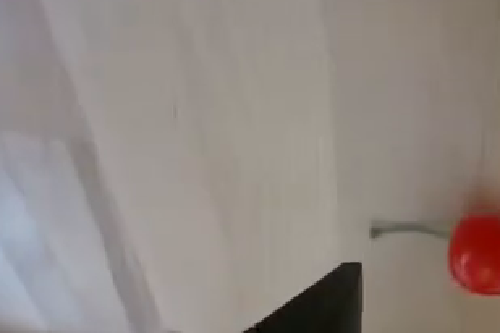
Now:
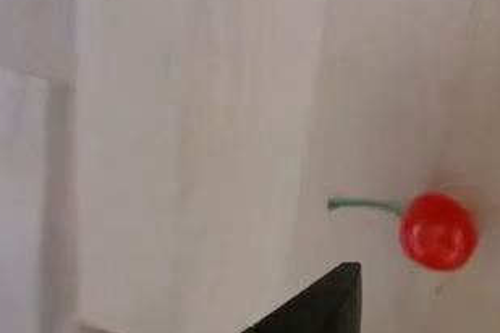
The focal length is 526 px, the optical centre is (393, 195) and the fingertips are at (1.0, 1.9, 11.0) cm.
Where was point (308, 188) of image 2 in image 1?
[346, 214]
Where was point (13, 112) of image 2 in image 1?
[45, 171]
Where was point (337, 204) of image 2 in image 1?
[380, 230]
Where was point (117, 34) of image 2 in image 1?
[118, 94]
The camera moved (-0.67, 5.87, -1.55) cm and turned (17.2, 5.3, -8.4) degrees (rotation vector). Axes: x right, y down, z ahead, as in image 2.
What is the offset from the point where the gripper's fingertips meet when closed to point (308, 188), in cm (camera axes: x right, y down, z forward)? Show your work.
Match in image 1: (346, 214)
Lens distortion: small
Corrected for the turn = (346, 214) rotated by (-17.2, -5.3, 8.4) degrees = (277, 368)
Shift in y = 368 - 188 = 180 px
Pixels from centre = 368 - 195 = 173 px
Depth = (focal length * move down - pixels from centre * move ahead) / shift = (526 * 5.87 - 173 * (-1.55)) / 180 = (3087.62 - (-268.15)) / 180 = 3355.77 / 180 = 18.6 cm
Right of the camera = (x - centre x) * depth / focal length = (308 - 393) * 18.6 / 526 = -3.0 cm
Down from the camera = (y - centre y) * depth / focal length = (188 - 195) * 18.6 / 526 = -0.2 cm
From the fingertips = (right, down, depth) - fingertips = (-3.0, -0.2, 18.6) - (1.0, 1.9, 11.0) = (-4.0, -2.1, 7.6) cm
Would the fingertips close on that exact spot? no
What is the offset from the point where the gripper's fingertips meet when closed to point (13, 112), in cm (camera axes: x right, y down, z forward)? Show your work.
Match in image 1: (45, 171)
Lens distortion: small
Corrected for the turn = (45, 171) rotated by (-17.2, -5.3, 8.4) degrees = (-41, 275)
Shift in y = 275 - 112 = 163 px
Pixels from centre = 275 - 195 = 80 px
Depth = (focal length * move down - pixels from centre * move ahead) / shift = (526 * 5.87 - 80 * (-1.55)) / 163 = (3087.62 - (-124)) / 163 = 3211.62 / 163 = 19.7 cm
Right of the camera ≈ -14.4 cm
Down from the camera ≈ -3.2 cm
From the fingertips = (right, down, depth) - fingertips = (-14.4, -3.2, 19.7) - (1.0, 1.9, 11.0) = (-15.4, -5.1, 8.7) cm
Would the fingertips close on that exact spot? no
